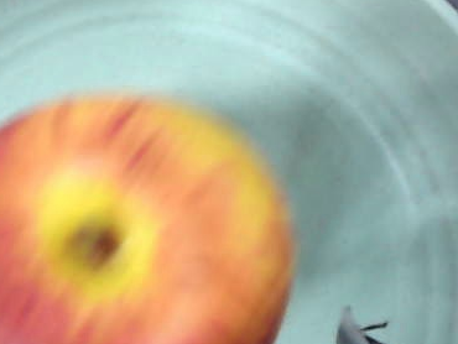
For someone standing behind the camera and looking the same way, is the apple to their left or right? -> left
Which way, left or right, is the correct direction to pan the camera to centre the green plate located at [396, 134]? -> right
